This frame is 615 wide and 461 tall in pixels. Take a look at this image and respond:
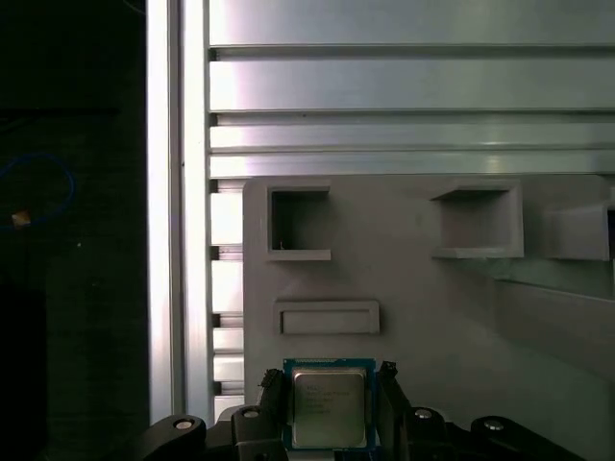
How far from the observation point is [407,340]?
22.0 centimetres

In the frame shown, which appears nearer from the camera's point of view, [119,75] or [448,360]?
[448,360]

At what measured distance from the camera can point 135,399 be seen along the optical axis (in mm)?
1062

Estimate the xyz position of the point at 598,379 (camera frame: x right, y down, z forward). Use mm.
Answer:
(173, 85, 223)

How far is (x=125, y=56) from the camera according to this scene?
1.092 meters

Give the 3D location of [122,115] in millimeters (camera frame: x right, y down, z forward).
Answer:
(-527, -345, 1086)

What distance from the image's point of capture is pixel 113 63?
1.091 metres

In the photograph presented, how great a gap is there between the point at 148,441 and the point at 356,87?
0.207 metres

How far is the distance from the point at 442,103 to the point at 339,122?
0.063m

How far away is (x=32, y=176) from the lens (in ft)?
3.538

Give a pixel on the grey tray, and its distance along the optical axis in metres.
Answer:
(423, 316), 0.220 metres

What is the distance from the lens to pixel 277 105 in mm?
229

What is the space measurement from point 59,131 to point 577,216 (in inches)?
49.78

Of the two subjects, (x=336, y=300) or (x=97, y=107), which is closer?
(x=336, y=300)

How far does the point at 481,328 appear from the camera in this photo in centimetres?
22.0

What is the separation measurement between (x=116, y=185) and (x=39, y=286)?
0.358 m

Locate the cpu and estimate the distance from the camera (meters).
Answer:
(329, 408), 0.150 meters

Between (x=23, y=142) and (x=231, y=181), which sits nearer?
(x=231, y=181)

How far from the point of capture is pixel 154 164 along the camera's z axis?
0.742 ft
